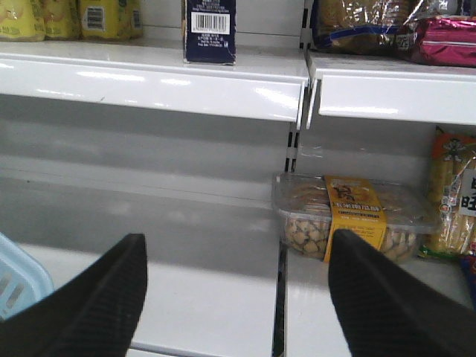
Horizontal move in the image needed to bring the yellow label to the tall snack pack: left.
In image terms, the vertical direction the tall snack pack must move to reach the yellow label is down.
